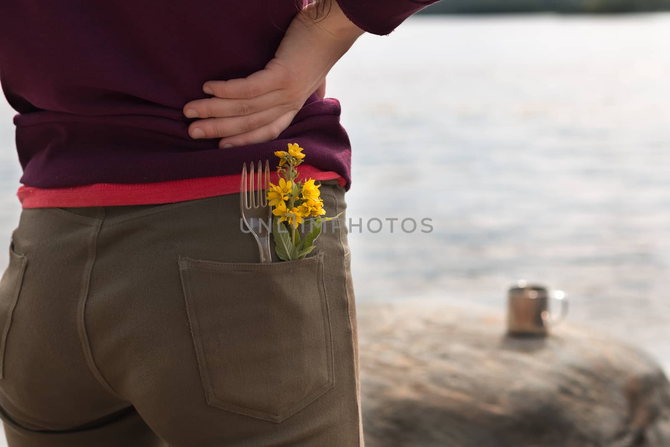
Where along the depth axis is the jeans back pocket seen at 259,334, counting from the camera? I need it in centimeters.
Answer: About 98.0 cm.
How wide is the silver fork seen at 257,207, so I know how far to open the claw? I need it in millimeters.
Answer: Somewhere near 26 mm.
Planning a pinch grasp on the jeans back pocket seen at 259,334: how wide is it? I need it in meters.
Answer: Best guess: 0.141 m.
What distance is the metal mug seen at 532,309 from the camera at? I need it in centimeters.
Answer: Approximately 251.7 cm.
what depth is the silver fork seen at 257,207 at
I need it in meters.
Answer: Somewhere near 0.998 m.
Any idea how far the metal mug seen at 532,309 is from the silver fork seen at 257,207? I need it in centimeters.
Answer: My estimate is 161.3 cm.
